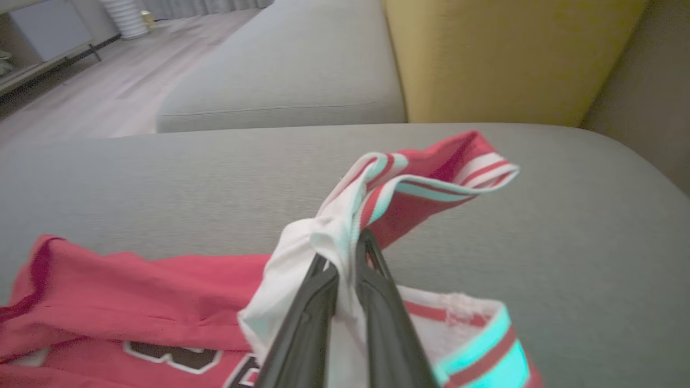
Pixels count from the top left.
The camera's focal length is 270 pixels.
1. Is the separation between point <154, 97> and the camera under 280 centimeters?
Yes.
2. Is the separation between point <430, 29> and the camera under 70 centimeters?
Yes.
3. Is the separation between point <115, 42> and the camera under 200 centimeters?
No.
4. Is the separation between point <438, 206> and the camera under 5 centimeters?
No.
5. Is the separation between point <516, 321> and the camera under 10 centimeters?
No.
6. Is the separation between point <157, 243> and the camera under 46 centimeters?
Yes.
